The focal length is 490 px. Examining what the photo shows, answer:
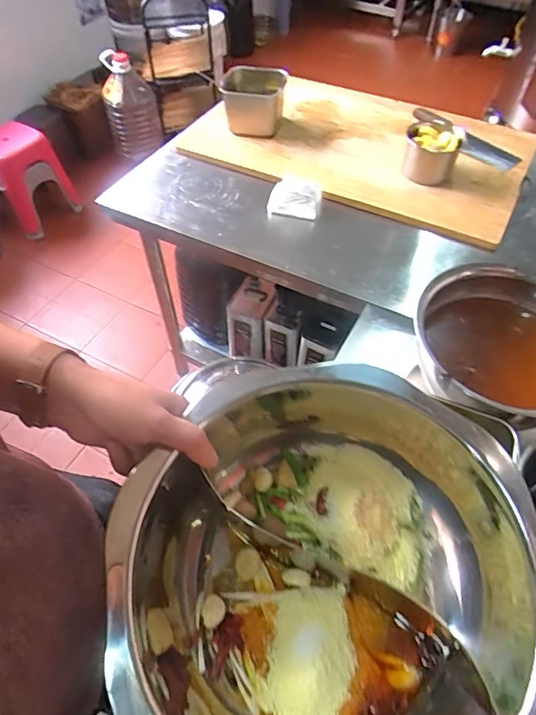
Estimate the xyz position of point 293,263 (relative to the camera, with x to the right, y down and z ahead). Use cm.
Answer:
(5.5, -20.5, 106.5)

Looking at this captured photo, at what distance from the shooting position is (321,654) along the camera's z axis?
0.428 metres

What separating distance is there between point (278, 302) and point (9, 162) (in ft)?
5.180

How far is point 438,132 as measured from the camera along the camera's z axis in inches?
46.12

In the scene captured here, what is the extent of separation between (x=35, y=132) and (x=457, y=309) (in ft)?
6.952

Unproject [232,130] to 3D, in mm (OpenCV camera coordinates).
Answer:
(-99, -625, 1344)

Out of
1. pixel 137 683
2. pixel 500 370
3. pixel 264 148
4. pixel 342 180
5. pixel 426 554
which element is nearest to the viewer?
pixel 137 683

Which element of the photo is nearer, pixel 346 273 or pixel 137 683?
pixel 137 683

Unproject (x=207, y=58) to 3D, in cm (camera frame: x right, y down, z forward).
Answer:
(-30.8, -151.2, 247.0)

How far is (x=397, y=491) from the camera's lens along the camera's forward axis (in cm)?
49.2

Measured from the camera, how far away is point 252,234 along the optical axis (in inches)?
44.82

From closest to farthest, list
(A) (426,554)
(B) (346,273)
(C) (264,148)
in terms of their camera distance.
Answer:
(A) (426,554) → (B) (346,273) → (C) (264,148)

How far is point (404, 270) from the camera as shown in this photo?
1.014 meters

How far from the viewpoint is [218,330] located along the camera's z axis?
160.6 centimetres

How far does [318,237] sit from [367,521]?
78.5 cm

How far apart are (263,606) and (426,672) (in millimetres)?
154

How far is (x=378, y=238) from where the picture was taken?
1.086 metres

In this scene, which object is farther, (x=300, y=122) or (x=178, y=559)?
(x=300, y=122)

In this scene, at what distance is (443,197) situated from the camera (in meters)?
1.173

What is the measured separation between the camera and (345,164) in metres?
1.271

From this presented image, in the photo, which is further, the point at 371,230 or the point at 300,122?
the point at 300,122

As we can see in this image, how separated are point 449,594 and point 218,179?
1047 millimetres

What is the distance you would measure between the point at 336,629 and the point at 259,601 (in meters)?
0.073
